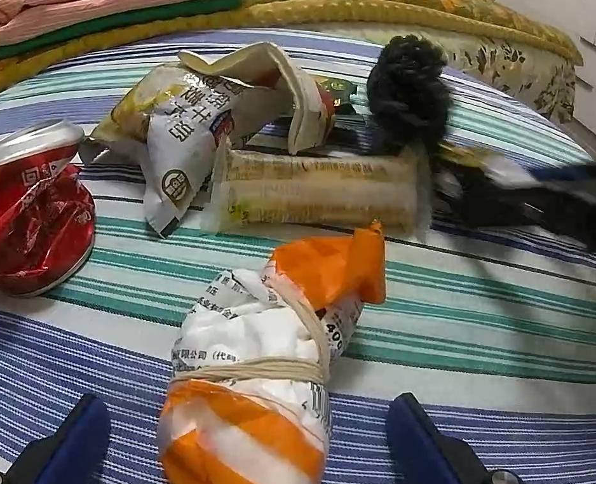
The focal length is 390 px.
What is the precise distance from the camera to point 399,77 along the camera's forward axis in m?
0.162

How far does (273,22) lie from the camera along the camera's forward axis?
468 mm

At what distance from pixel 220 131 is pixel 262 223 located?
46 mm

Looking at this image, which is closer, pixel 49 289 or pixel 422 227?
pixel 49 289

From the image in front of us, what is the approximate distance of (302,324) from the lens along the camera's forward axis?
0.101 m

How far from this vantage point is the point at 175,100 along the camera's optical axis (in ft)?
0.532

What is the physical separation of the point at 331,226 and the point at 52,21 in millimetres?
364

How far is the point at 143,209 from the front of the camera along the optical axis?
17.4cm

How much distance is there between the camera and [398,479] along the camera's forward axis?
3.96 inches

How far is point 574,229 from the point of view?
0.383 ft

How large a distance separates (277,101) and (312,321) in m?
0.123

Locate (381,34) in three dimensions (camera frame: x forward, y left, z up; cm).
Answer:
(57.1, -14.5, 34.5)

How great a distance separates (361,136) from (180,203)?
0.421ft

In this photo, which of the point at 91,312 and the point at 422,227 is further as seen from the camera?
the point at 422,227

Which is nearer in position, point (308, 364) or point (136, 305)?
point (308, 364)

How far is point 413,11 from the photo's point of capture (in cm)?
58.5

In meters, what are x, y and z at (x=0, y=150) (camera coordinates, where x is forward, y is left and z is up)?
(0.109, 0.105, 0.039)
